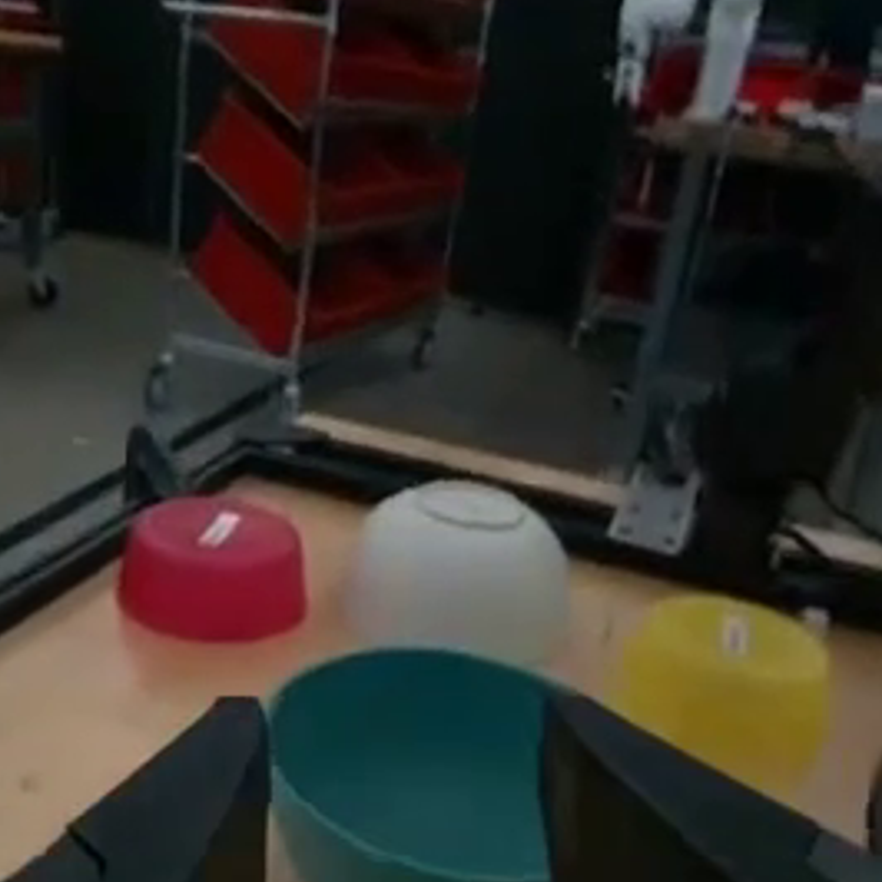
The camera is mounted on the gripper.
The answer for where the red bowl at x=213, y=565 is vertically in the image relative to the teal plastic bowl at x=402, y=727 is up.
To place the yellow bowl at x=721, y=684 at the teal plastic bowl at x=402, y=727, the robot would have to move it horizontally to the left in the image.
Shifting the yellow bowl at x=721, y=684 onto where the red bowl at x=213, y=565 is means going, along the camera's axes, 27 centimetres to the left, 6 centimetres up and 5 centimetres forward.
